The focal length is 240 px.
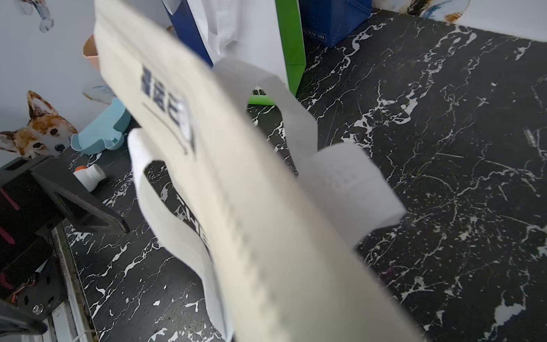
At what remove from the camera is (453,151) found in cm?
31.1

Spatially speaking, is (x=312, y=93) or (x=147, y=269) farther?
(x=312, y=93)

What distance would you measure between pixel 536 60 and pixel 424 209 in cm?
26.3

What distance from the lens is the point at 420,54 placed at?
40.5 centimetres

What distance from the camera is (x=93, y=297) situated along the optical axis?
1.043ft

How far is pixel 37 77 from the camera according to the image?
1.598 ft

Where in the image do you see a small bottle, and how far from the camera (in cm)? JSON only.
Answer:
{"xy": [89, 176], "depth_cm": 40.9}

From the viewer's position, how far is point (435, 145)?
1.051 ft

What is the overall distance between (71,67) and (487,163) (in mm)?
775

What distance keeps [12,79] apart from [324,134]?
0.639 m

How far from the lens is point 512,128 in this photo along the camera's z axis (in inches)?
12.17

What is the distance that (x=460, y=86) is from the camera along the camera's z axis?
0.357 meters

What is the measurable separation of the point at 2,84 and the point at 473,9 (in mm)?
883

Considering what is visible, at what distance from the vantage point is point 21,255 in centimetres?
15.9

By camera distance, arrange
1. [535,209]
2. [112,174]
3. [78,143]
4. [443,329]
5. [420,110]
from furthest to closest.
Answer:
[78,143]
[112,174]
[420,110]
[535,209]
[443,329]

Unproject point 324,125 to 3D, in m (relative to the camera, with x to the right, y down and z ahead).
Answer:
(0.078, -0.065, 0.377)

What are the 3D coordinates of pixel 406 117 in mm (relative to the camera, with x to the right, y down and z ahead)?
(187, -70, 351)

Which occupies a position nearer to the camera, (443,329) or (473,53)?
(443,329)
